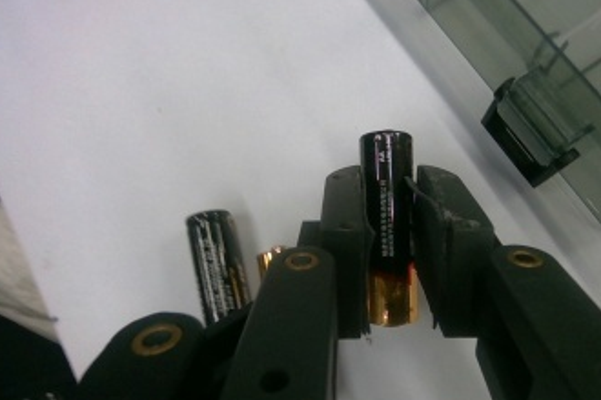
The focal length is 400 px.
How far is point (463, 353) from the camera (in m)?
0.118
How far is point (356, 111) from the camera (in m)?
0.135
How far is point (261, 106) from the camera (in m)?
0.140
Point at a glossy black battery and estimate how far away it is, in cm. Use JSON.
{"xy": [217, 257], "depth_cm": 12.1}
